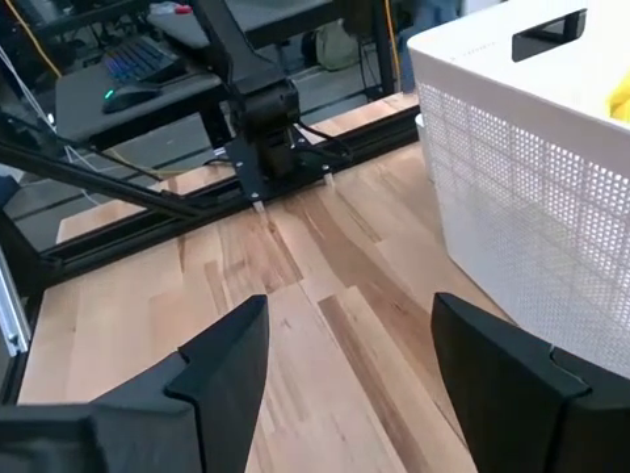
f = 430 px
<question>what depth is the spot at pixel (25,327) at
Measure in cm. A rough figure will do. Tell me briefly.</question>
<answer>Around 49 cm.</answer>
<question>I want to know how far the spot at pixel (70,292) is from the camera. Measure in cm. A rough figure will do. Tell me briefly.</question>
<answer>I'd estimate 55 cm.</answer>
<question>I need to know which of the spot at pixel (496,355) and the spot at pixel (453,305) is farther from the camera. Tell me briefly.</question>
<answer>Farther: the spot at pixel (453,305)</answer>
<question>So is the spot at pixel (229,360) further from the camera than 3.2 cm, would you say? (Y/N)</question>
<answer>Y.</answer>
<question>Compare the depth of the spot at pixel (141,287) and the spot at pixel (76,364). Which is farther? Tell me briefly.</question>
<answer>The spot at pixel (141,287) is further away.</answer>
